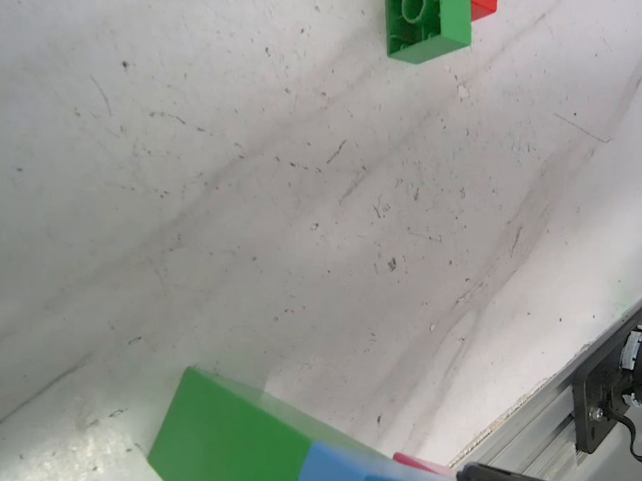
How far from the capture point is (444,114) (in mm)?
239

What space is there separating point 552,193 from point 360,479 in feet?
0.899

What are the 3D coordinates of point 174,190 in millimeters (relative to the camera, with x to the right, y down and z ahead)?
(-45, -14, 162)

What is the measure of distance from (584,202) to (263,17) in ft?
0.887

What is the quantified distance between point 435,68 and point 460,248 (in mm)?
85

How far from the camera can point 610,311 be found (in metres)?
0.376

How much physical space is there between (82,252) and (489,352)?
0.713 feet

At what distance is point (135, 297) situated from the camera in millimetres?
155

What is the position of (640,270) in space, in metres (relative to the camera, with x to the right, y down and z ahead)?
(0.307, 0.026, 0.414)

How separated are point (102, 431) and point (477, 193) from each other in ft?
0.670

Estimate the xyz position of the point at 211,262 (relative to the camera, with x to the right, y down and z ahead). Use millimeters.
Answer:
(-36, 8, 169)

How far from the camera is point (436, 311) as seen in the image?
0.786ft

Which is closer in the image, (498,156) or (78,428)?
(78,428)

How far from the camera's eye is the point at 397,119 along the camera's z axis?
220 mm

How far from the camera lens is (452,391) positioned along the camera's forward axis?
9.81 inches

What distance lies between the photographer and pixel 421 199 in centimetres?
23.1

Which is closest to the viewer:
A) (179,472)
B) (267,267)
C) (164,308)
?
(179,472)

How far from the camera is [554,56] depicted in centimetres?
30.1

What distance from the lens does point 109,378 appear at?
0.150 m

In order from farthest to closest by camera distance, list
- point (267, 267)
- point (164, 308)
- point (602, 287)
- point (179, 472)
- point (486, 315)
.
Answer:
1. point (602, 287)
2. point (486, 315)
3. point (267, 267)
4. point (164, 308)
5. point (179, 472)

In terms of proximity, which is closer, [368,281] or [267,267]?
[267,267]

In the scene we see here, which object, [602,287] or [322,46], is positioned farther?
[602,287]
